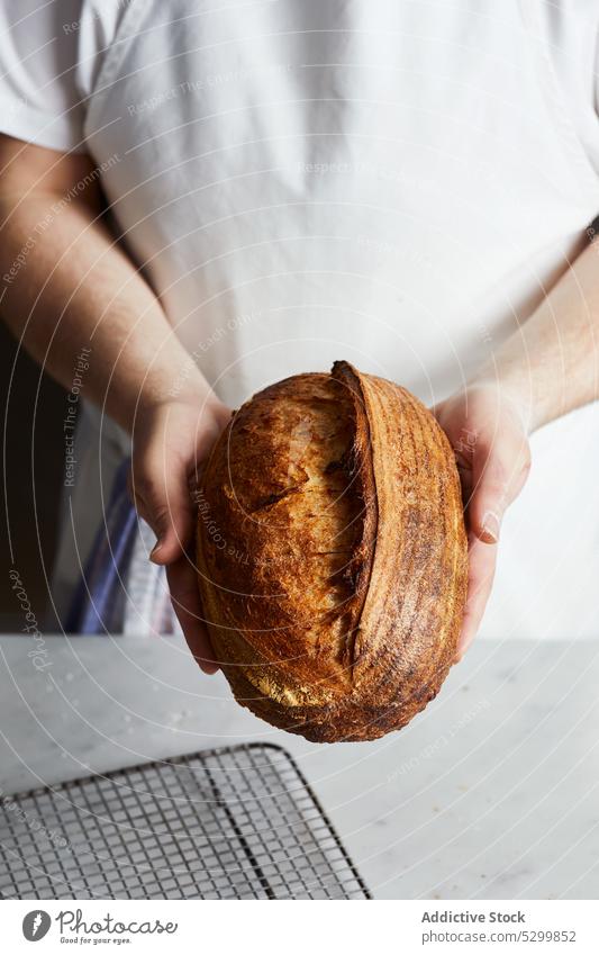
Please work out how wide the scored bread crust at pixel (332, 555) is. Answer in a sentence. The width across the scored bread crust at pixel (332, 555) works out to 0.151 m.
How long would the scored bread crust at pixel (332, 555) be if I held it up to a ruler? Answer in a sentence. The actual length of the scored bread crust at pixel (332, 555) is close to 0.212 m.
For this image, determine the depth of the scored bread crust at pixel (332, 555). Answer in a sentence. Relative to the camera, the scored bread crust at pixel (332, 555) sits at a depth of 0.881 m.
